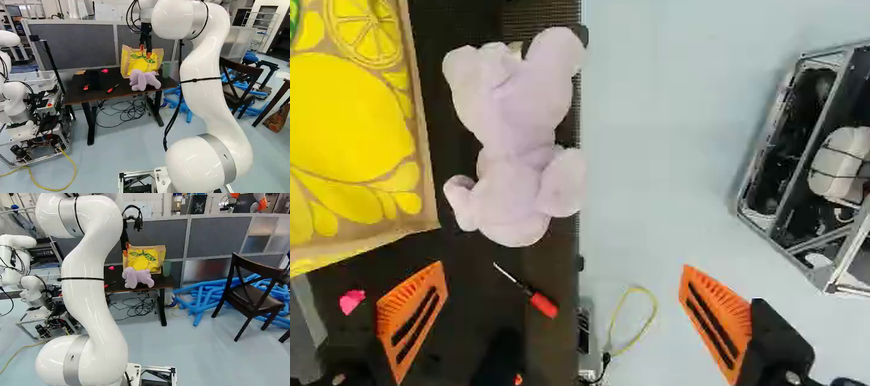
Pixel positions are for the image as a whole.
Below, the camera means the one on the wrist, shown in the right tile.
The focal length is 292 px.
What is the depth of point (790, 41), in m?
0.94
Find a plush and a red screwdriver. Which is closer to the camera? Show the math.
Plush: at (514, 143), depth ≈ 36.8 cm
Red screwdriver: at (542, 305), depth ≈ 60.0 cm
Compare the depths: 36.8 < 60.0
Closer to the camera: plush
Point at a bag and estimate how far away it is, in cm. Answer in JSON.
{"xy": [320, 138], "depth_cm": 39.5}
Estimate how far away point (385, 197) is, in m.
0.48
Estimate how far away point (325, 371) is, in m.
0.10
